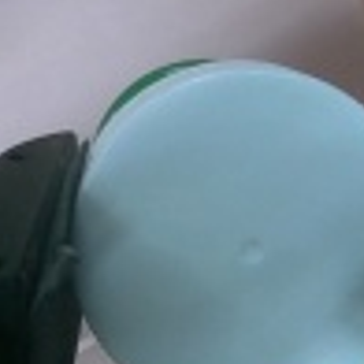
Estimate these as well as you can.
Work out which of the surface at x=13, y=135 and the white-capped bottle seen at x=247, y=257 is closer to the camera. white-capped bottle seen at x=247, y=257
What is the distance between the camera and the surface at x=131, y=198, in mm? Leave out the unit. 90
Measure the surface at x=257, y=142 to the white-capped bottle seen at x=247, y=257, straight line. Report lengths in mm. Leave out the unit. 13
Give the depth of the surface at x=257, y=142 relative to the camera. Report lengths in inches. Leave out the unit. 3.5
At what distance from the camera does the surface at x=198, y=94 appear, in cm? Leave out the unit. 9.0
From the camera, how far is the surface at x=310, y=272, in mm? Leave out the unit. 92
